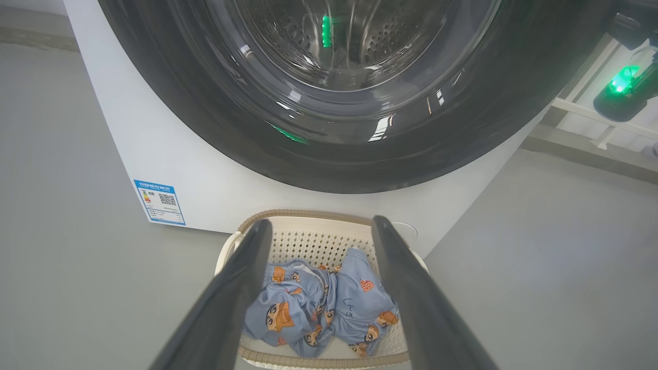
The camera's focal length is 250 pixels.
The estimated depth of the blue sticker at (160, 201) from the camera is 44.3 cm.
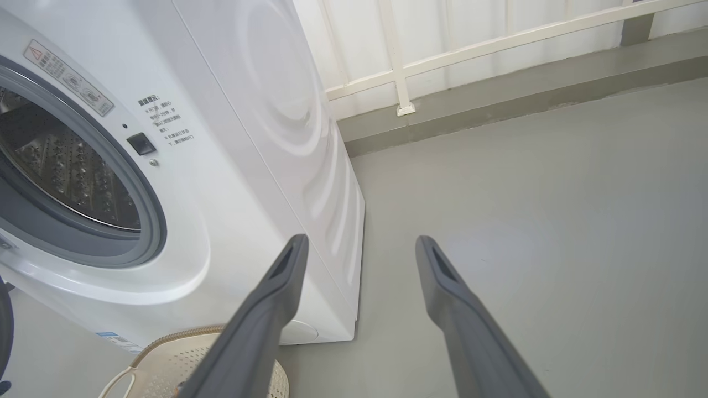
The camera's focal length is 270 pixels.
The estimated depth of the washing machine at (249, 139) from the camera is 29.8 cm.
